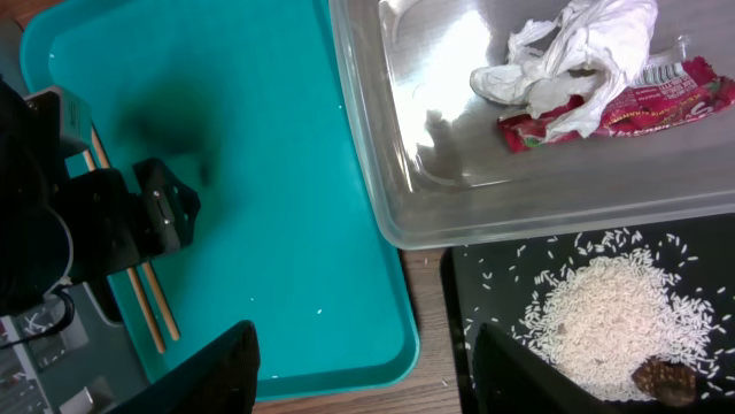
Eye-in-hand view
### need to line the fingers up with the red-and-white snack wrapper, which way, left or right?
right

### What's the vertical misalignment between the gripper heading and the red-and-white snack wrapper, seen in the wrist cam, in cm? No need to be exact. Don't use digits.
up four centimetres

### What's the approach distance from the fingertips to the red-and-white snack wrapper, in cm? No need to be exact. Don't use digits.
seventeen centimetres

